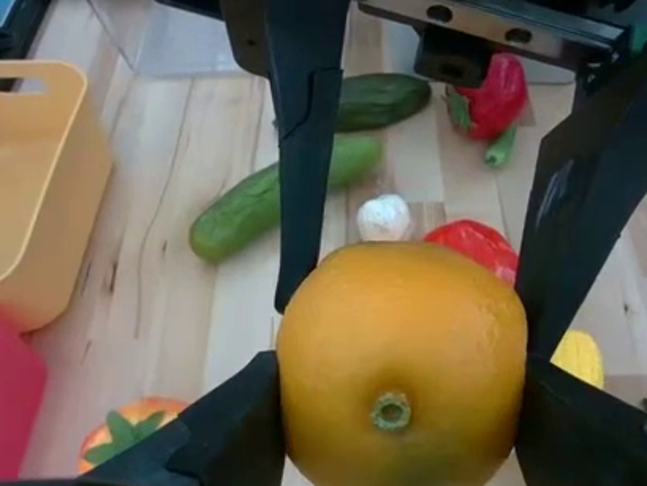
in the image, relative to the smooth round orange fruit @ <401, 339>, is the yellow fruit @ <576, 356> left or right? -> right
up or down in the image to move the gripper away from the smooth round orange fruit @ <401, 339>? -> down
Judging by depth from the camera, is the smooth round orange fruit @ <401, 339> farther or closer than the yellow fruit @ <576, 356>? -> closer
